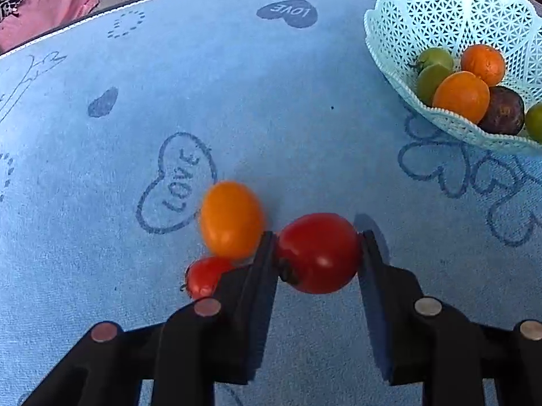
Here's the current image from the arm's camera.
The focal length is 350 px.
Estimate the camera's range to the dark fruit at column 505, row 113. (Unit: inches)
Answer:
8.8 in
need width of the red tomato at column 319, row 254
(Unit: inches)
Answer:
1.1 in
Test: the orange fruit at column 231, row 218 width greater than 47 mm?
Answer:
No
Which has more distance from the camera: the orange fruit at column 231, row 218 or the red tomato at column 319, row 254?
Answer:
The orange fruit
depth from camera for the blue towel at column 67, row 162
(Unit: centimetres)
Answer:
22.6 cm
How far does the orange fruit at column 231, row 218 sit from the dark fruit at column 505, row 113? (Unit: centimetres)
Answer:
19.6 cm
